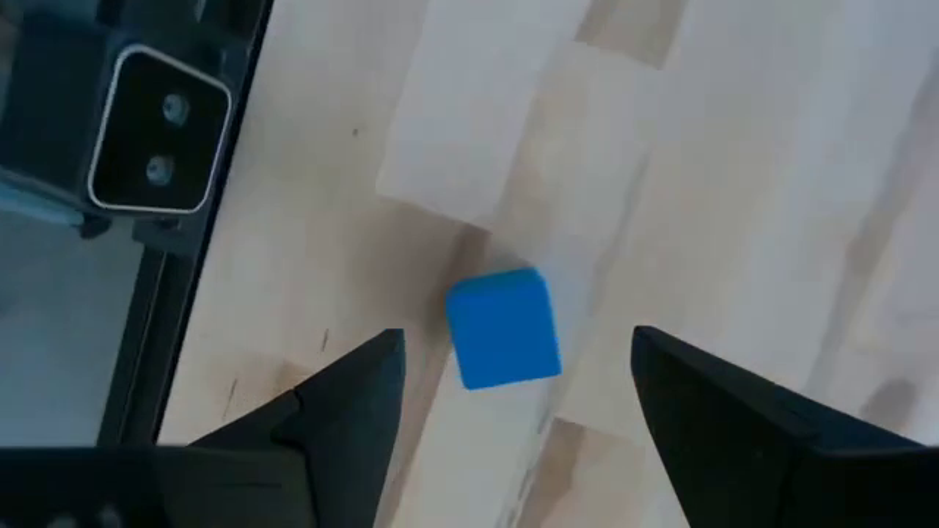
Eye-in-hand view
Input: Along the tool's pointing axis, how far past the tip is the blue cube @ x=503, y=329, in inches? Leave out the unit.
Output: 1.4
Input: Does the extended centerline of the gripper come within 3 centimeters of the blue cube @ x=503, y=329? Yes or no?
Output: yes
